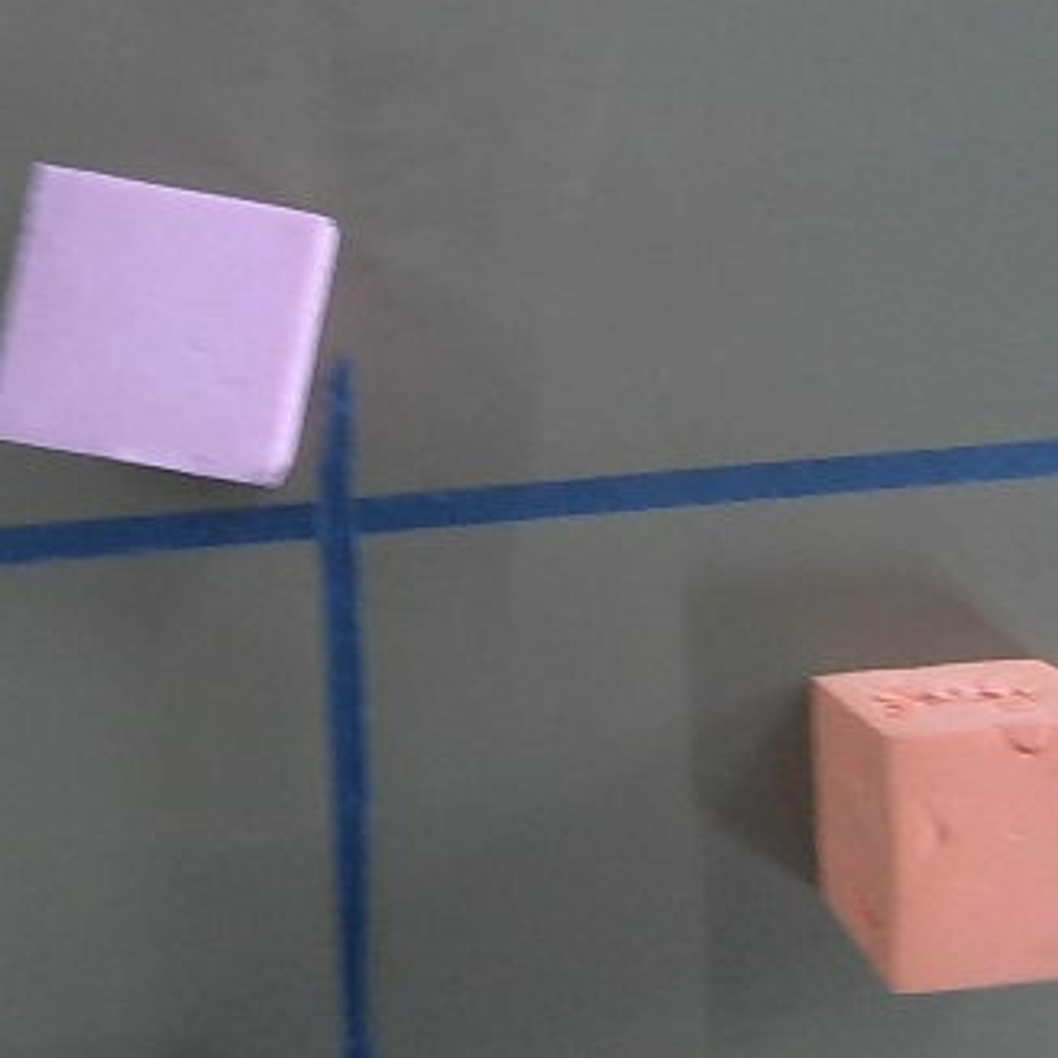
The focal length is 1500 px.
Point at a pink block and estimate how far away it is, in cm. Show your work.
Location: (163, 325)
Edges: (6, 298), (312, 355)
Apparent size = sqrt((312 - 6)^2 + (355 - 298)^2) = 311 px
True size ≈ 6.5 cm
Depth = focal length * true size / apparent size = 1500 * 6.5 / 311 = 31.4 cm
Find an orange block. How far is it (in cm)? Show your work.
Location: (981, 787)
Edges: (975, 665), (994, 985)
Apparent size = sqrt((994 - 975)^2 + (985 - 665)^2) = 321 px
True size ≈ 7.9 cm
Depth = focal length * true size / apparent size = 1500 * 7.9 / 321 = 36.9 cm
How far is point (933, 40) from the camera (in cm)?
39.8
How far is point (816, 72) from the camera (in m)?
0.395
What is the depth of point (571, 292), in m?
0.390
